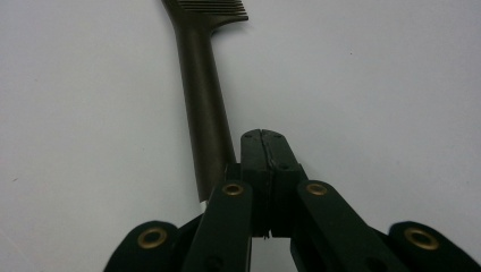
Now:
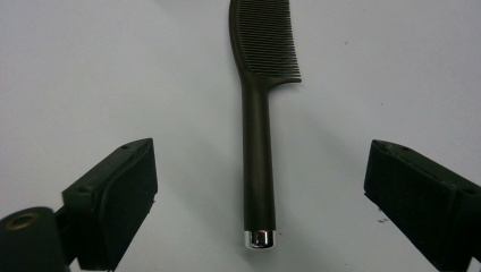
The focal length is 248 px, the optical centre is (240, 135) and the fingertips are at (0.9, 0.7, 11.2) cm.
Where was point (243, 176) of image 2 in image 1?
[189, 134]
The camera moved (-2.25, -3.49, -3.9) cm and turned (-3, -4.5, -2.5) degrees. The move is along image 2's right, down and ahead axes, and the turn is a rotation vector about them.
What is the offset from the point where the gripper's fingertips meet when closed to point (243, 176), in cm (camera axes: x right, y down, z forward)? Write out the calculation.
Same point in image 1: (189, 134)
Lens distortion: small
Corrected for the turn = (189, 134) rotated by (3, 4.5, 2.5) degrees = (209, 119)
Parallax in y = 119 - 176 = -57 px
Pixels from centre = 119 - 135 = -16 px
Depth = (focal length * move down - pixels from centre * move ahead) / parallax = (248 * (-3.49) - (-16) * (-3.9)) / (-57) = (-865.52 - 62.4) / (-57) = -927.92 / (-57) = 16.3 cm
Right of the camera = (x - centre x) * depth / focal length = (243 - 240) * 16.3 / 248 = 0.2 cm
Down from the camera = (y - centre y) * depth / focal length = (176 - 135) * 16.3 / 248 = 2.7 cm
Offset = (right, down, depth) - fingertips = (0.2, 2.7, 16.3) - (0.9, 0.7, 11.2) = (-0.7, 2.0, 5.1) cm
If I closed now, would that point be between the fingertips? no
